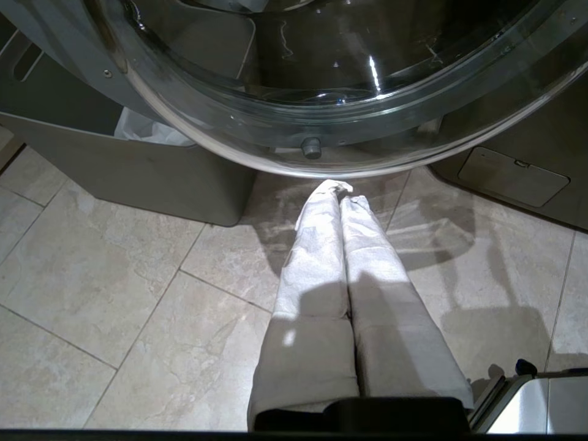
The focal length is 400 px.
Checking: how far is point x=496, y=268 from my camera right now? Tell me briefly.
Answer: The depth at point x=496, y=268 is 0.735 meters.
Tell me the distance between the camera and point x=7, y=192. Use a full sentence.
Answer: From the viewpoint of this photo, point x=7, y=192 is 0.902 meters away.
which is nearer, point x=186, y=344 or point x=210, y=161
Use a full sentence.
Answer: Measured from the camera, the closer of point x=186, y=344 and point x=210, y=161 is point x=210, y=161.
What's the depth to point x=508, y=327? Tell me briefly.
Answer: Along the camera's viewing axis, point x=508, y=327 is 0.694 meters out.
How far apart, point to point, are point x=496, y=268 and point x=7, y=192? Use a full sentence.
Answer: Measured point to point, point x=496, y=268 and point x=7, y=192 are 1.049 meters apart.
